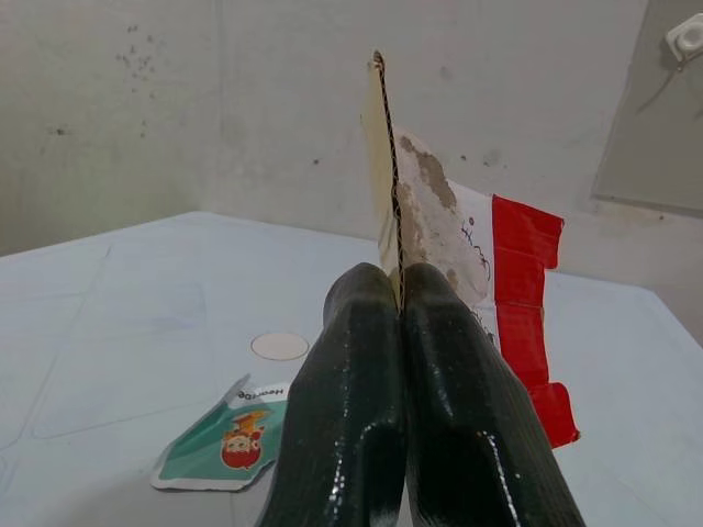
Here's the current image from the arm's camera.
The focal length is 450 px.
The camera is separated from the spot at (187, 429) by 27 cm.
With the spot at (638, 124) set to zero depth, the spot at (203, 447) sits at -36 cm.
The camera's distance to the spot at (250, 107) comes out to 82 cm.
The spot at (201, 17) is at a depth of 81 cm.
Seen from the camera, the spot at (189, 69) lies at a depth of 83 cm.
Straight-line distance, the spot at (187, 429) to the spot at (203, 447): 2 cm.
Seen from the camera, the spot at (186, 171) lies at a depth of 87 cm.
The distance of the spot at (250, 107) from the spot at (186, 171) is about 18 cm.
